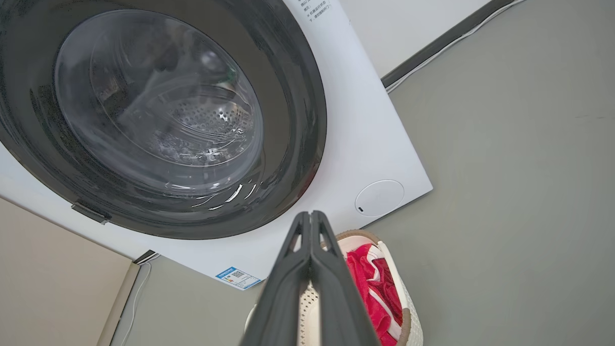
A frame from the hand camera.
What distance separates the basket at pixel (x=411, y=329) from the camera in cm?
The basket at pixel (x=411, y=329) sits about 30 cm away.

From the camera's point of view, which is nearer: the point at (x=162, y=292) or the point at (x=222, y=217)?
Going with the point at (x=222, y=217).

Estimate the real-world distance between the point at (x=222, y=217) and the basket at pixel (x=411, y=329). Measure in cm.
Roughly 38 cm in a straight line.

